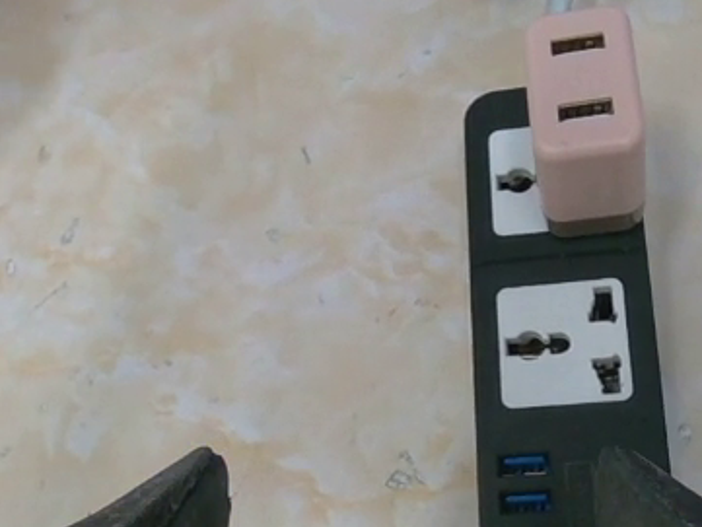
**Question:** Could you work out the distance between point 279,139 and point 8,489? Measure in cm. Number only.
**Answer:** 14.9

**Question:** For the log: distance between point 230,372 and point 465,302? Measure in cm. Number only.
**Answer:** 8.0

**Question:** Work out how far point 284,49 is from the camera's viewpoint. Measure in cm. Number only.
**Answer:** 32.2

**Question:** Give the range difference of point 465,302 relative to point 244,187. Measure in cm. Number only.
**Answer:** -4.1

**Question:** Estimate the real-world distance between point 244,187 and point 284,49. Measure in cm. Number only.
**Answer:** 5.7

